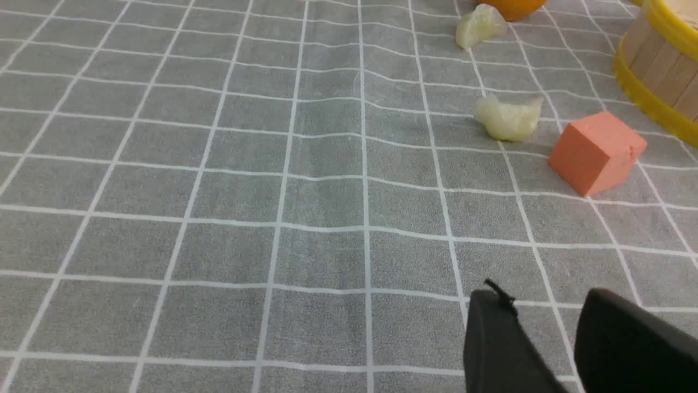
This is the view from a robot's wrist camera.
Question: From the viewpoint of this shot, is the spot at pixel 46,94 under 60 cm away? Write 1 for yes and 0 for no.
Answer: 1

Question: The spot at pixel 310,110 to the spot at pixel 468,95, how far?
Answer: ~12.3 cm

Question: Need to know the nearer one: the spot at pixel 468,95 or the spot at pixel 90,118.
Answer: The spot at pixel 90,118

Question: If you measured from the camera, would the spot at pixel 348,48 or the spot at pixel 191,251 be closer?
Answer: The spot at pixel 191,251

